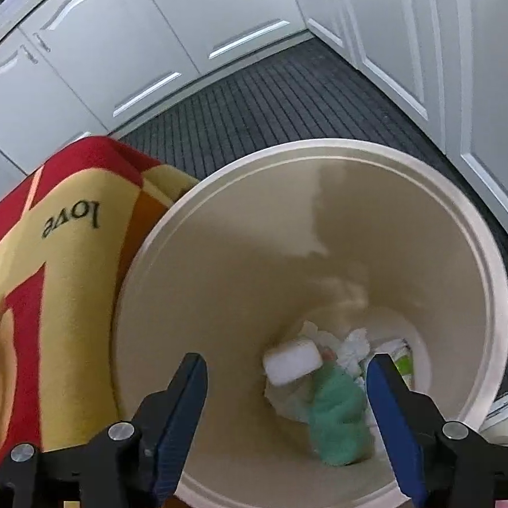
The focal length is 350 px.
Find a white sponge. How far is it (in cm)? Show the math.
Pixel: (292, 364)
Edges: (265, 373), (317, 348)
Apparent size = sqrt((317 - 265)**2 + (373 - 348)**2) = 58 px
Real size ~ 6.3 cm
Distance from the camera = focal length * real size / apparent size = 350 * 6.3 / 58 = 38.0 cm
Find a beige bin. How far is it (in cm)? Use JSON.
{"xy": [479, 233], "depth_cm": 18.0}
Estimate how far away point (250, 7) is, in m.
1.038
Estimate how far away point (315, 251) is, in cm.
35.9
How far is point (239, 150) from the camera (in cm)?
100.0
